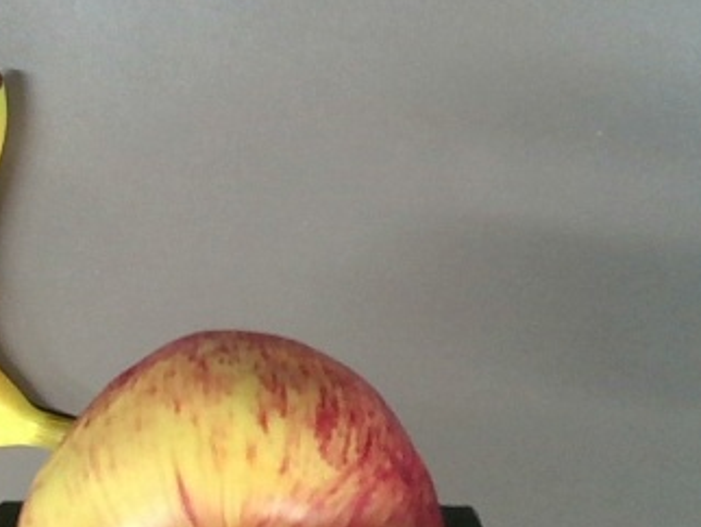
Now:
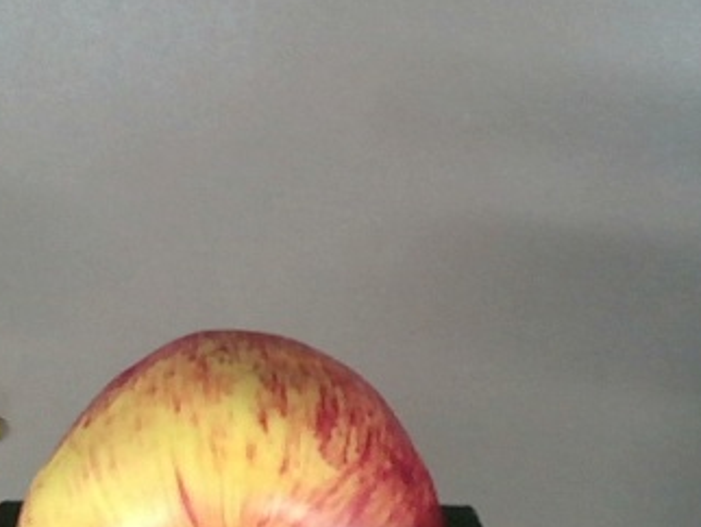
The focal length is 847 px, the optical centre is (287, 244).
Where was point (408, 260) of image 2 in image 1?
[526, 278]
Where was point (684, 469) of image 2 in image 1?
out of view
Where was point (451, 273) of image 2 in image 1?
[570, 293]
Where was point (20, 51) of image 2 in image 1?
[134, 42]
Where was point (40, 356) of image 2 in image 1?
[133, 359]
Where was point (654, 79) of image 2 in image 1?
out of view
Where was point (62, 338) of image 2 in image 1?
[157, 342]
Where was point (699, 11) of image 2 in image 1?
out of view
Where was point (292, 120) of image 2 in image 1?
[417, 128]
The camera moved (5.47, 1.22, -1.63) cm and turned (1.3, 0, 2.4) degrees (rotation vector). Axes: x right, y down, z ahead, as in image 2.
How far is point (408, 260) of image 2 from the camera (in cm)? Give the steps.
In image 1: (526, 278)
Lens distortion: small
With the camera's turn undone = (526, 278) rotated by (-1.3, 0, -2.4) degrees = (528, 287)
Disparity in x = 528 - 408 = 120 px
Pixels from centre = 528 - 287 = 241 px
Depth = (focal length * move right - pixels from centre * move ahead) / disparity = (847 * 5.47 - 241 * (-1.63)) / 120 = (4633.09 - (-392.83)) / 120 = 5025.92 / 120 = 41.9 cm
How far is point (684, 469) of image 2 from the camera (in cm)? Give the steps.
In image 1: out of view, so can't triangulate
Estimated depth ≈ 42.9 cm
